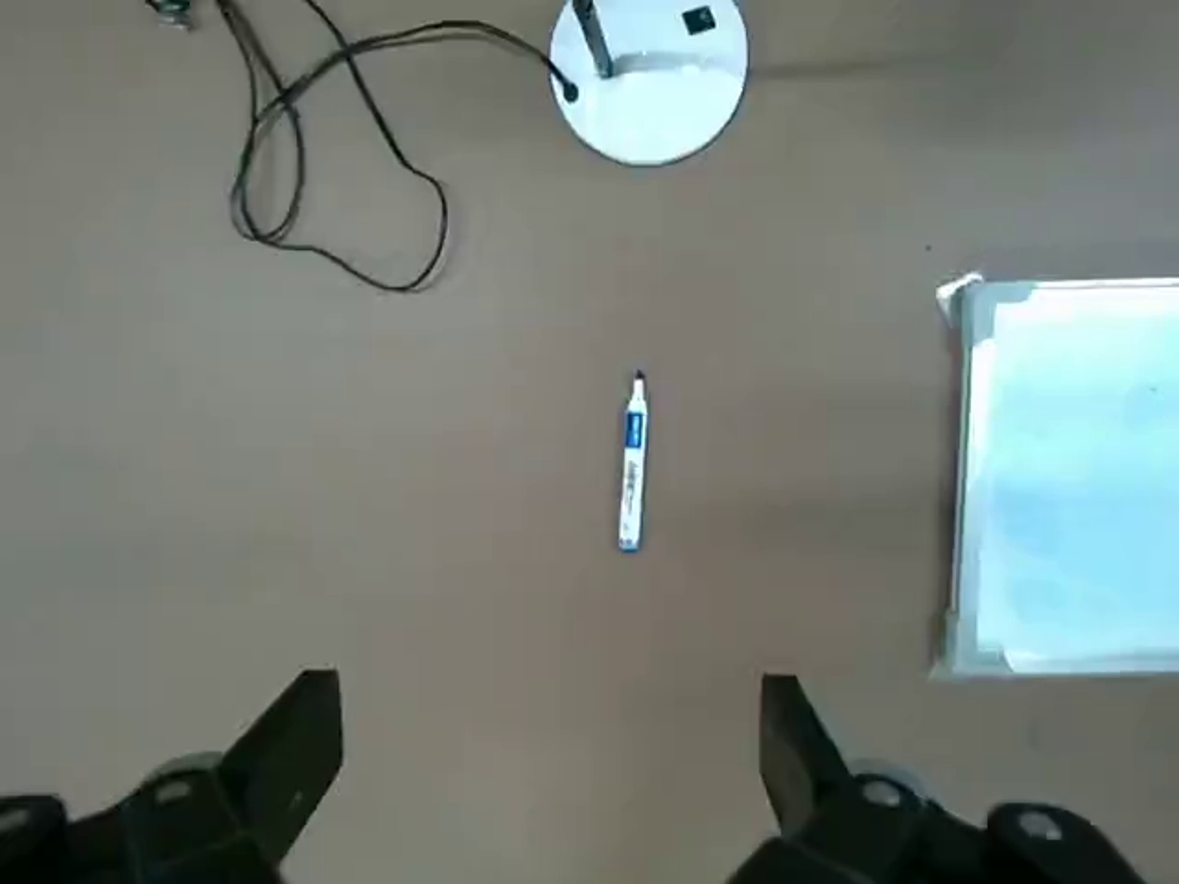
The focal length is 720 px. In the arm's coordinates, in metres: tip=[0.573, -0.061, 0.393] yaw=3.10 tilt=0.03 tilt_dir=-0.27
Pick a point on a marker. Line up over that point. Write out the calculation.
Marker: at (636, 409)
Going straight down, the gripper lands at: (606, 456)
Gap right in the image ≈ 0.023 m
Gap up in the image ≈ 0.036 m
Image right, in the arm's axes = (cos(yaw), sin(yaw)) = (cos(3.10), sin(3.10)) = (-0.999, 0.042)
Image up, in the arm's axes = (-sin(yaw), cos(yaw)) = (-0.042, -0.999)
Move = gap right × image right + gap up × image up = 0.023 × (-0.999, 0.042) + 0.036 × (-0.042, -0.999) = (-0.024, -0.035) m
Goal = tip + move = (0.573, -0.061) + (-0.024, -0.035) = (0.549, -0.096) m
Length of the move = √((-0.024)² + (-0.035)²) = 0.042 m
Lined up before the move (within 0.02 m)? 0.042 ≥ 0.02, so no
